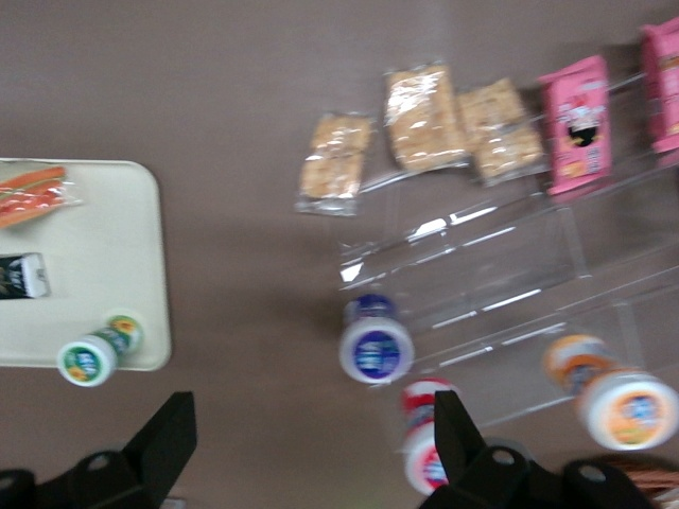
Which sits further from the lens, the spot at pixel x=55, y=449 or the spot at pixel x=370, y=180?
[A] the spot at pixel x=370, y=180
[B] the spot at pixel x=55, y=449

B

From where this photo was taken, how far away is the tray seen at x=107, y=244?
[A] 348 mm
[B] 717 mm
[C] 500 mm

C

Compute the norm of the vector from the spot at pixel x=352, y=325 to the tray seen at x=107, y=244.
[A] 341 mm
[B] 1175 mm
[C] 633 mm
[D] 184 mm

A

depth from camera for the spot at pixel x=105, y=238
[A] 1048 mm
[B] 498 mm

B

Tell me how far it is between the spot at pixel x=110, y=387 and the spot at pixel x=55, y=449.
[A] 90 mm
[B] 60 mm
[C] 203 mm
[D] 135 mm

D

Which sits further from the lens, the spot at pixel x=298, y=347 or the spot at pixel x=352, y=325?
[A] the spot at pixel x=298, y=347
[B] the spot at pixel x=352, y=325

A

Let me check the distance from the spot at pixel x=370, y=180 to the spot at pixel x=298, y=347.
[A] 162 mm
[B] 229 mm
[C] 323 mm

B

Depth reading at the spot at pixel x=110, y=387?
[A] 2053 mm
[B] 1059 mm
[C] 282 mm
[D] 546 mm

D

